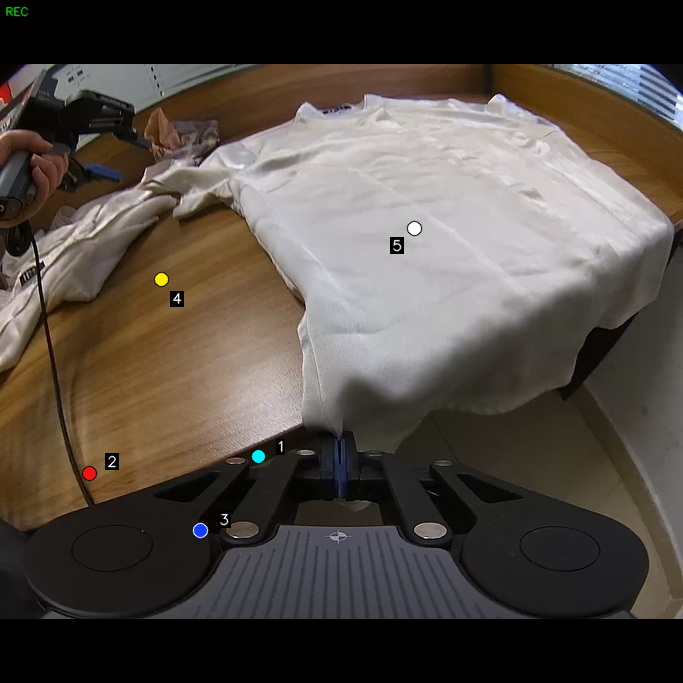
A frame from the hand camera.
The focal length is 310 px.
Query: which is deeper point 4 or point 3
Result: point 4
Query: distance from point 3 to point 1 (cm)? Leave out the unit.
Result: 9.8
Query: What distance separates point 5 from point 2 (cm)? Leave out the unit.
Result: 27.9
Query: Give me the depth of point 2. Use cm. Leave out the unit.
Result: 14.7
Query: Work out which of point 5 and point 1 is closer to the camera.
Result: point 1
